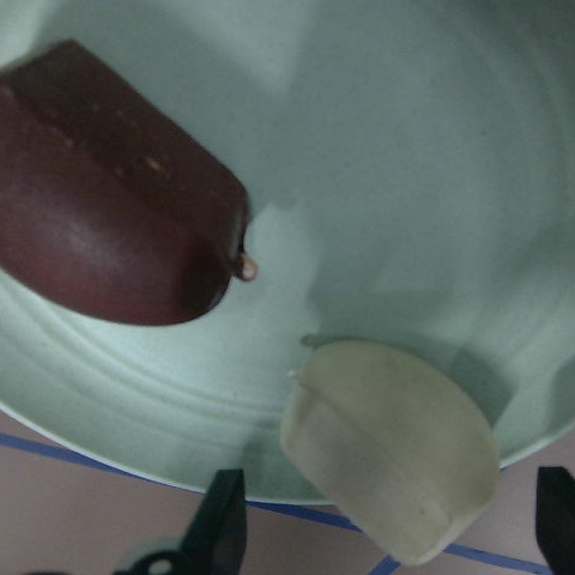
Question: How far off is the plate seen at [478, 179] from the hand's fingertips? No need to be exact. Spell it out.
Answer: ninety-one millimetres

